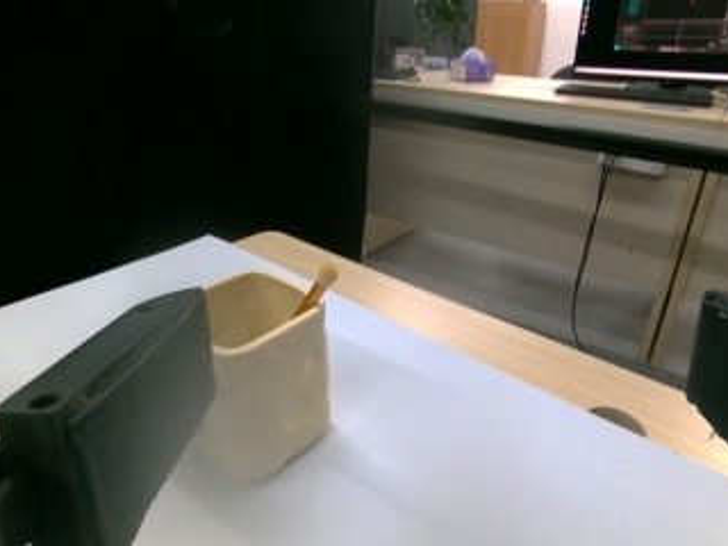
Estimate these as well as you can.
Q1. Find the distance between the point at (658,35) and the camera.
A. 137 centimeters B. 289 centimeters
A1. A

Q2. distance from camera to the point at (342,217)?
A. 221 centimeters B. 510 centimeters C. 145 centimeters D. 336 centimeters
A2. C

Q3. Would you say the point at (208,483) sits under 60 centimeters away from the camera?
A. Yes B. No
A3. A

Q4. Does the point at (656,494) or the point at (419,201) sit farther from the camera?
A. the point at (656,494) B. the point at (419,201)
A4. B

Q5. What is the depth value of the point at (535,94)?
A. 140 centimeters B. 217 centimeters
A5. A

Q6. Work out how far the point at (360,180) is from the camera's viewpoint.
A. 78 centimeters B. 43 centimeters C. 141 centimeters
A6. C

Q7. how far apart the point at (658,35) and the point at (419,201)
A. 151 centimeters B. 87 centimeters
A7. B

